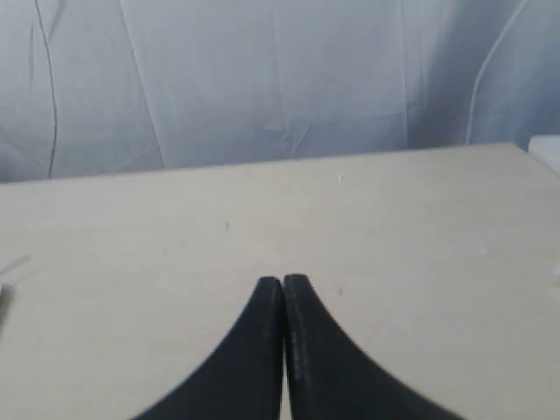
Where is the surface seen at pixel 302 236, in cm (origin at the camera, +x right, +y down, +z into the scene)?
(2.8, 5.4, 51.1)

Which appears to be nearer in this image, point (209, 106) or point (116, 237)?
point (116, 237)

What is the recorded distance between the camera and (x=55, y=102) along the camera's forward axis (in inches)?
32.25

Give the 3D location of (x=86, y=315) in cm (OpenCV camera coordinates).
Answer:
(-18.7, 12.0, 42.3)

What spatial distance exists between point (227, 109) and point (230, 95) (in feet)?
0.092

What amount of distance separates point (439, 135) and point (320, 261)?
1.556ft

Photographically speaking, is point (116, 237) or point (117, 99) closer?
point (116, 237)

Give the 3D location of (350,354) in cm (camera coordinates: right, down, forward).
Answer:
(1.3, 2.9, 7.8)

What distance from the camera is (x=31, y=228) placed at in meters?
0.576

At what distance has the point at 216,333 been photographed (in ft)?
1.272

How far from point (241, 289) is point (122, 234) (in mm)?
199

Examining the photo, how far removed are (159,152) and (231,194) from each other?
305 millimetres

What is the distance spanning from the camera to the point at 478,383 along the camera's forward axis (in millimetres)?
324

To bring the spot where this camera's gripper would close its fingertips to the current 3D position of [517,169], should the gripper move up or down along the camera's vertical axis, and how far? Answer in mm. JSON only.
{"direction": "up", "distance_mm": 65}

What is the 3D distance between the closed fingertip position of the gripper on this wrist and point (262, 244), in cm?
38.4

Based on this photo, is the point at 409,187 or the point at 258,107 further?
the point at 258,107

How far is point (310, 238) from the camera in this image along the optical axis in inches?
19.91

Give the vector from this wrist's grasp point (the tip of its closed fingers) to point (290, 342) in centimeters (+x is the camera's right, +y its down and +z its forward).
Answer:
(0.1, -0.1, -2.6)

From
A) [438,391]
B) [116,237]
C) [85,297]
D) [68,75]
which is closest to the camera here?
[438,391]

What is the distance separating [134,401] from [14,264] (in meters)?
0.272

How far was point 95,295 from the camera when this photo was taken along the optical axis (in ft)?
1.469

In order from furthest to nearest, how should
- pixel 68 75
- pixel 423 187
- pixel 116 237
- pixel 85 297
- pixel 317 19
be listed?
pixel 68 75
pixel 317 19
pixel 423 187
pixel 116 237
pixel 85 297

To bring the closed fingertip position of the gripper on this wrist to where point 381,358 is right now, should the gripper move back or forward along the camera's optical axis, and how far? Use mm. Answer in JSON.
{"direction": "forward", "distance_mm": 231}

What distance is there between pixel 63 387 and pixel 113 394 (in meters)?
0.045

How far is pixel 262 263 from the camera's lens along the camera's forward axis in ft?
1.546

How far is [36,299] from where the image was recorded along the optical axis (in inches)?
17.70

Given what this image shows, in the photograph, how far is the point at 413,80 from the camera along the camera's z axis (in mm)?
772
